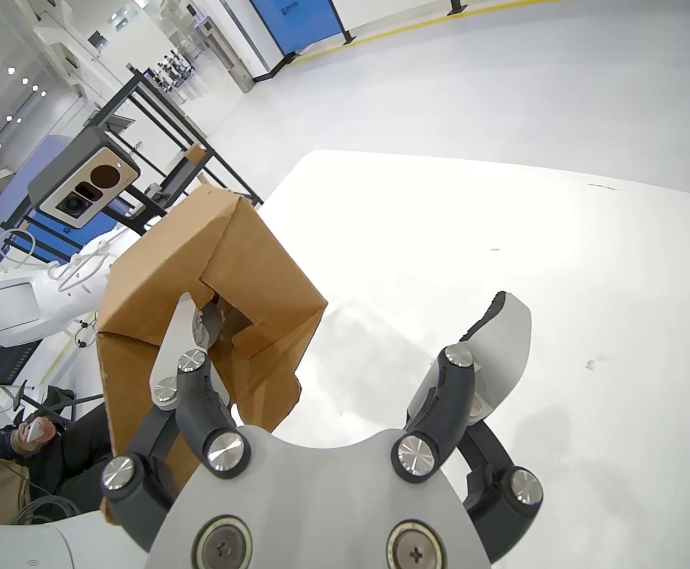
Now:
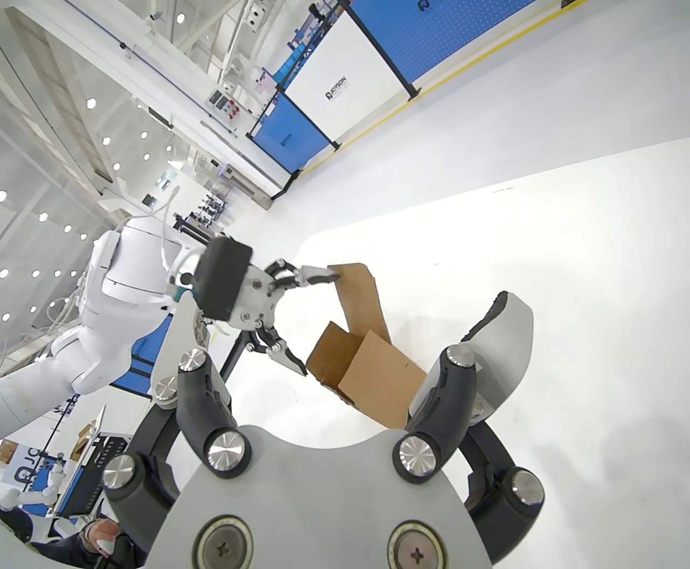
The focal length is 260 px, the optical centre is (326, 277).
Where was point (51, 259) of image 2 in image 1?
out of view
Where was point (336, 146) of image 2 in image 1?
[348, 39]
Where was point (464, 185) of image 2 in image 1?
[483, 142]
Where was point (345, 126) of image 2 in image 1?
[367, 18]
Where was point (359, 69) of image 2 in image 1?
out of view
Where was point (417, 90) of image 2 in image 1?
[462, 6]
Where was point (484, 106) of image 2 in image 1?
[533, 59]
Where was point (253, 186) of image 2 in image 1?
[234, 56]
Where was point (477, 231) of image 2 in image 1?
[554, 227]
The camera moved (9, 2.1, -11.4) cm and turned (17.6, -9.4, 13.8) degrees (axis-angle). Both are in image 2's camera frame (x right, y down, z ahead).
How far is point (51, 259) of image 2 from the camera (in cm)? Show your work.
Match in image 1: out of view, so can't triangulate
Estimated depth ≈ 460.1 cm
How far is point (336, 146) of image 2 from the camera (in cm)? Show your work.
Match in image 1: (348, 39)
Lens distortion: too large to triangulate
Estimated depth ≈ 363.0 cm
